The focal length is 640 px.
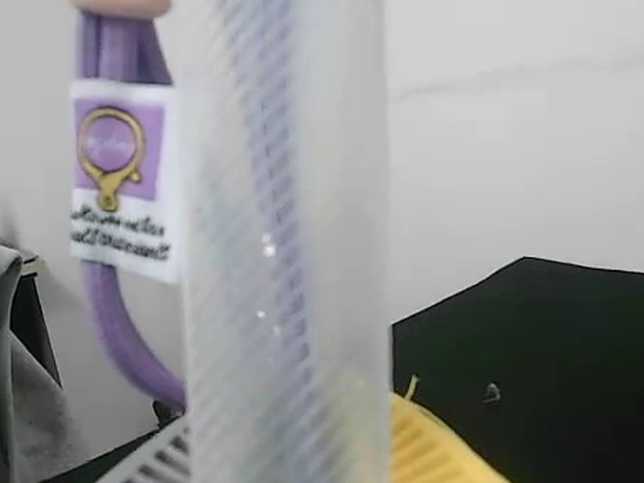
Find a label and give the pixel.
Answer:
(120,171)

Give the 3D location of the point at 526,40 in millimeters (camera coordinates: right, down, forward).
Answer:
(223, -219, 700)

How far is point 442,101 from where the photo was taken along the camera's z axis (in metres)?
0.806

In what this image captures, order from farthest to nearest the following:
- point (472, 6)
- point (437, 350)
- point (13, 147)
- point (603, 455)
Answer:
point (13, 147) > point (472, 6) > point (437, 350) > point (603, 455)

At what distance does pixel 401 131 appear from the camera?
2.857 feet

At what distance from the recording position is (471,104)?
777mm

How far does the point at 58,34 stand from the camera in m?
1.440

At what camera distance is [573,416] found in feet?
1.356

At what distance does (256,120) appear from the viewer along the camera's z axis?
73 mm

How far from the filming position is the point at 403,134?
870 millimetres

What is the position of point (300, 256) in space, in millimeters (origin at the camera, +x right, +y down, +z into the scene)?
(-2, 2, 74)

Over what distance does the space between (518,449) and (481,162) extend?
1.524ft

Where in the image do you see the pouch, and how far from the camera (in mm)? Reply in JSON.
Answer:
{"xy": [286, 249], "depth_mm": 74}

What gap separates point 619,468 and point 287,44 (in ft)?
1.197

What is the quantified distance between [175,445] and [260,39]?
55mm

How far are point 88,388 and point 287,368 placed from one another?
1680 millimetres

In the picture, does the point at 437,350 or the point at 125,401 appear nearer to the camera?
the point at 437,350

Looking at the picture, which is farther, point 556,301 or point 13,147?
point 13,147

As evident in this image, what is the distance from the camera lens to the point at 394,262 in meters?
0.954
